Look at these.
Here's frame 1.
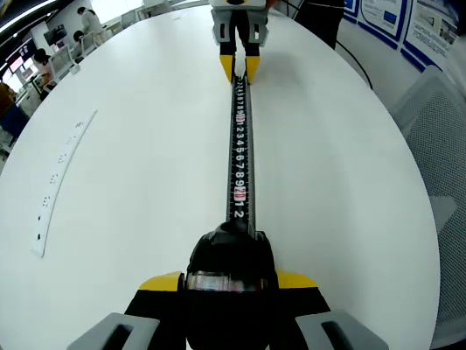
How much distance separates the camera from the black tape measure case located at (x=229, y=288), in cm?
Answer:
Approximately 6.9cm
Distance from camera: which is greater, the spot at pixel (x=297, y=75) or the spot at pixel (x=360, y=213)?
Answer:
The spot at pixel (x=297, y=75)
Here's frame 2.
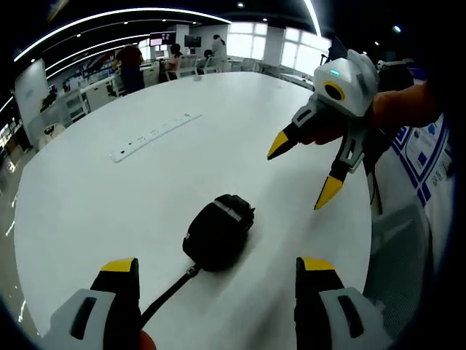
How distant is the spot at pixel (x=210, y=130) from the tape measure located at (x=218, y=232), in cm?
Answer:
Approximately 31.6cm
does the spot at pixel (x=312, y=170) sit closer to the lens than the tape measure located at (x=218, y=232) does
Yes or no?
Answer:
No
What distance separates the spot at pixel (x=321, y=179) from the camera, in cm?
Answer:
Approximately 30.6cm
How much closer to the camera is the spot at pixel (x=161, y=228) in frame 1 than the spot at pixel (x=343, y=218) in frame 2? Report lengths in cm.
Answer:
7.1cm
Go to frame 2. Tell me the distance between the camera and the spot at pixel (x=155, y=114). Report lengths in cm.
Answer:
Approximately 45.4cm
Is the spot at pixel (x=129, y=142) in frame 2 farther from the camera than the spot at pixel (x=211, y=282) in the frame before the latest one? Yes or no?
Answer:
Yes
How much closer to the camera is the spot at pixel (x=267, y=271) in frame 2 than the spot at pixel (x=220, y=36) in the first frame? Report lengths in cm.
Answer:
4.9cm
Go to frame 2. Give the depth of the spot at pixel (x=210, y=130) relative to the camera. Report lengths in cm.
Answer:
Approximately 38.9cm
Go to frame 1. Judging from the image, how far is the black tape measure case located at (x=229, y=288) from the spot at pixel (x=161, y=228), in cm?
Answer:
Approximately 12.1cm
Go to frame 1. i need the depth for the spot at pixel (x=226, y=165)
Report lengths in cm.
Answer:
Approximately 20.0cm
